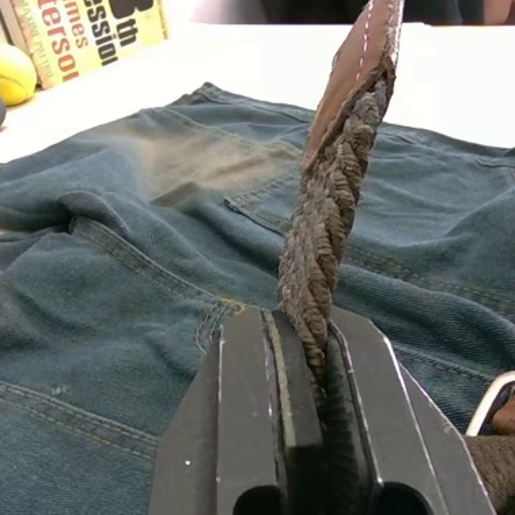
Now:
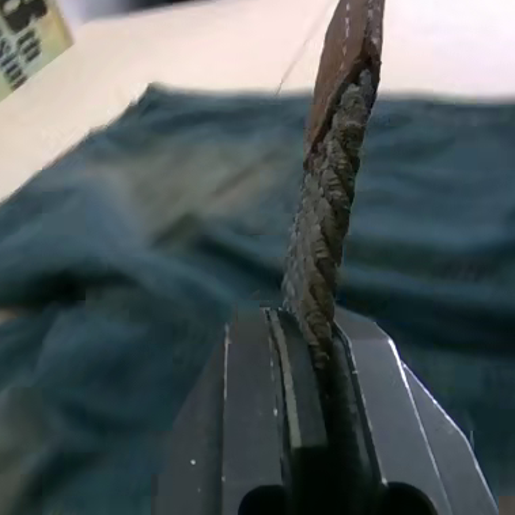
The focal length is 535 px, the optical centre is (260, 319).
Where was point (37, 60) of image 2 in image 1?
[131, 45]
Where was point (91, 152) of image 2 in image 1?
[132, 124]
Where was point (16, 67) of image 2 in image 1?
[111, 47]
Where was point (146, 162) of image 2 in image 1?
[177, 140]
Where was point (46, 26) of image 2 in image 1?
[148, 18]
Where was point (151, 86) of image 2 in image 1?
[206, 84]
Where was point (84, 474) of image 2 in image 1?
[17, 352]
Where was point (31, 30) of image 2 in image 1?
[133, 19]
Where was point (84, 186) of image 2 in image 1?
[119, 148]
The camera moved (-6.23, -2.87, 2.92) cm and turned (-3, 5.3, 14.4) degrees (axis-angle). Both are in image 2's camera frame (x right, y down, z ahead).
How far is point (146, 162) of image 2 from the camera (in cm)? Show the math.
Same point in image 1: (177, 140)
Lens distortion: small
With the camera's turn undone = (177, 140) rotated by (3, -5.3, -14.4) degrees = (76, 138)
Shift in x = 76 - 146 = -70 px
Pixels from centre = 76 - 260 = -184 px
Depth = (focal length · move right - pixels from centre · move ahead) / shift = (535 · (-6.23) - (-184) · 2.92) / (-70) = (-3333.05 - (-537.28)) / (-70) = -2795.77 / (-70) = 39.9 cm
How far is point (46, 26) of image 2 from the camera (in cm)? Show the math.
Same point in image 1: (148, 18)
Lens distortion: too large to triangulate
Depth ≈ 67.8 cm
